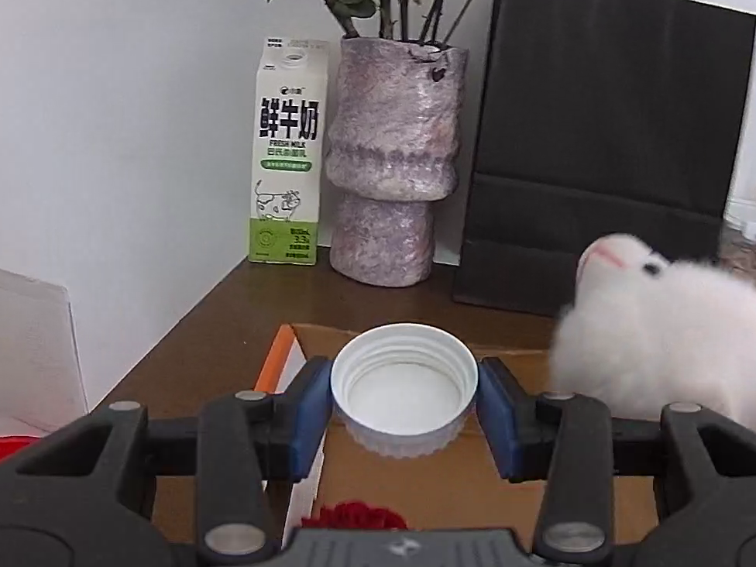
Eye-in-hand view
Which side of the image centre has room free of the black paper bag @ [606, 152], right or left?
left
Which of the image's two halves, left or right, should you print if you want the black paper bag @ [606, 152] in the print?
right
